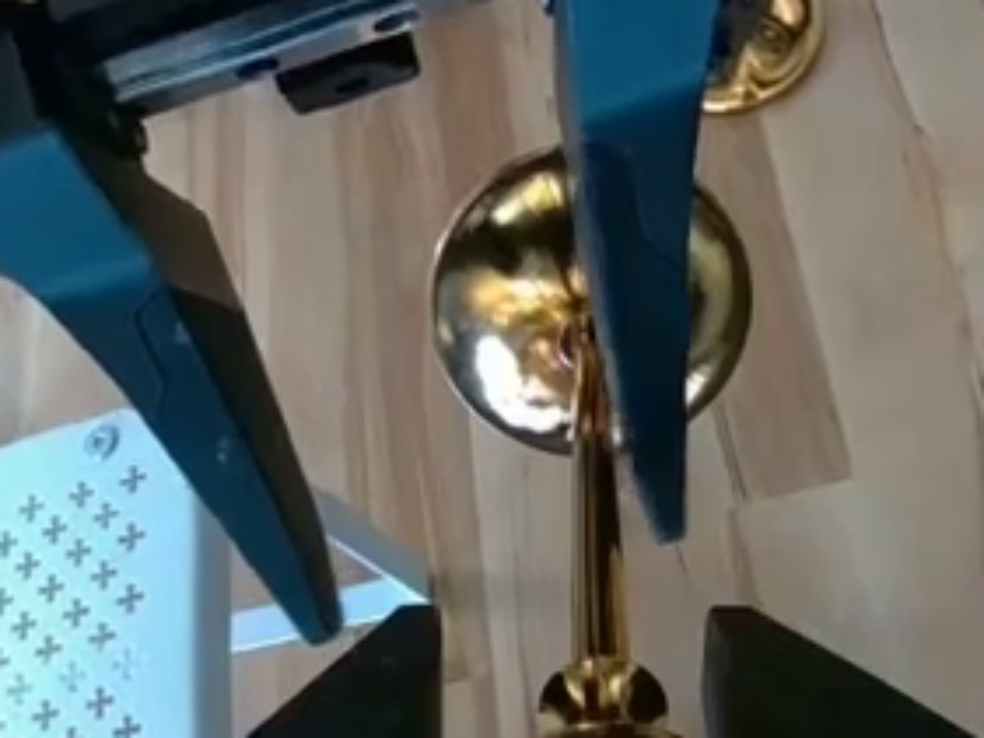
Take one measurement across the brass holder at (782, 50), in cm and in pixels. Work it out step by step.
Real size: about 5.8 cm
Opposite edges: (731, 112), (815, 1)
Size in the image = sqrt((815 - 731)^2 + (112 - 1)^2) = 139 px
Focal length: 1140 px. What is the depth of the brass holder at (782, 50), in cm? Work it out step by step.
Depth = focal length * real size / size in the image = 1140 * 5.8 / 139 = 47.6 cm
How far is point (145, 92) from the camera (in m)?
0.155
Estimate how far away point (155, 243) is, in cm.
14.9
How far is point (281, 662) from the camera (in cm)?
43.2
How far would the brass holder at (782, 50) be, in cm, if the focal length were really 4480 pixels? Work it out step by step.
Depth = focal length * real size / size in the image = 4480 * 5.8 / 139 = 186.9 cm
